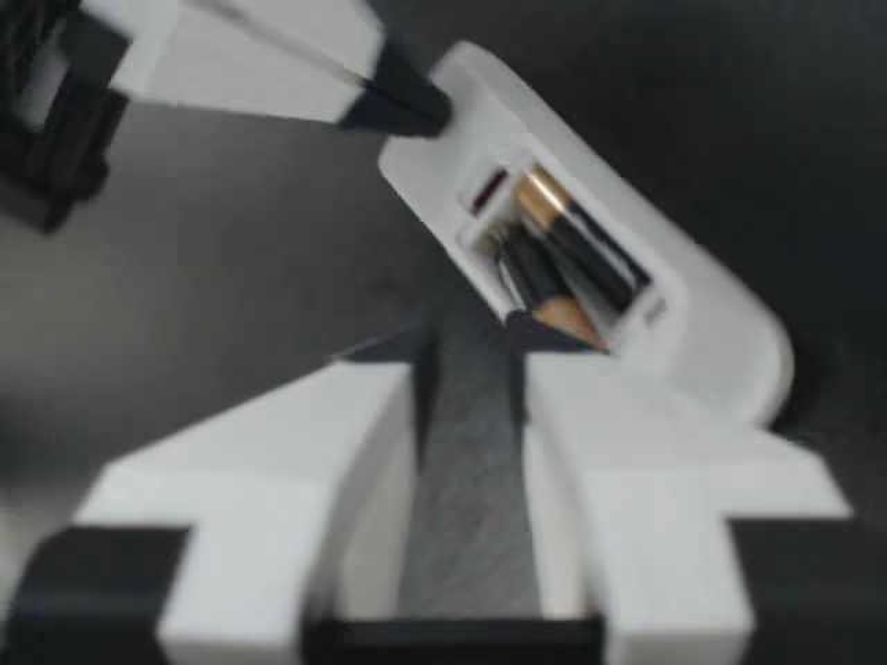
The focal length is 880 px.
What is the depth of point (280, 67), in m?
0.21
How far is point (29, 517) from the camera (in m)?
0.46
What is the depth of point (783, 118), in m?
0.21
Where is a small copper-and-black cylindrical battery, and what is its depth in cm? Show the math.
Position in the image: (549, 207)
Edge pixels: (561, 256), (597, 223)
Span in pixels = √((597 − 561)² + (256 − 223)²) = 49 px
Actual span ≈ 1.2 cm
Distance = focal length × actual span / span in pixels = 880 × 1.2 / 49 = 21.6 cm
